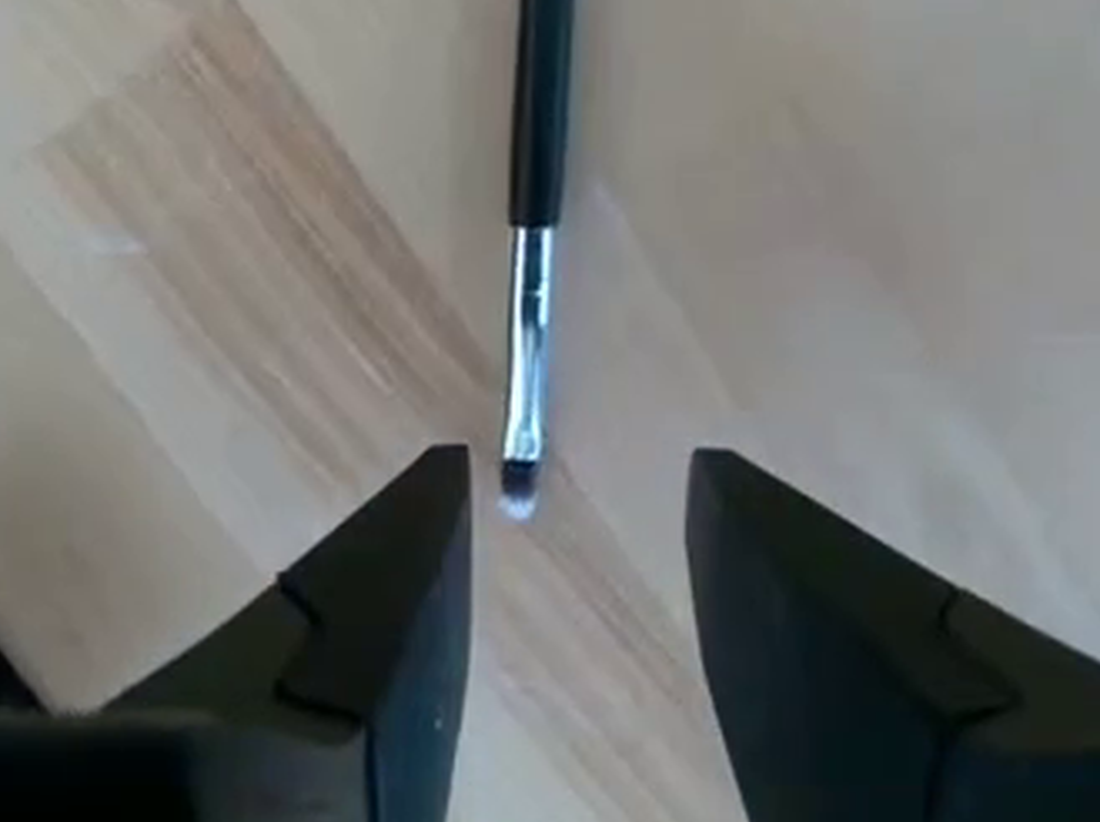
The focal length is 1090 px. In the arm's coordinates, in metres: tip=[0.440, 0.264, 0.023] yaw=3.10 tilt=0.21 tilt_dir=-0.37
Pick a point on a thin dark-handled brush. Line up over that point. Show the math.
Thin dark-handled brush: at (529, 279)
Where the gripper would land: (619, 390)
Error right in the picture ~ -0.012 m
Error up in the picture ~ 0.015 m
Picture right, in the arm's axes = (cos(yaw), sin(yaw)) = (cos(3.10), sin(3.10)) = (-0.999, 0.042)
Picture up, in the arm's axes = (-sin(yaw), cos(yaw)) = (-0.042, -0.999)
Move = error right * picture right + error up * picture up = -0.012 * (-0.999, 0.042) + 0.015 * (-0.042, -0.999) = (0.011, -0.015) m
Target = tip + move = (0.440, 0.264) + (0.011, -0.015) = (0.451, 0.249) m
Length of the move = sqrt(0.011**2 + (-0.015)**2) = 0.019 m
Lined up already (within 0.02 m)? 0.019 < 0.02, so yes
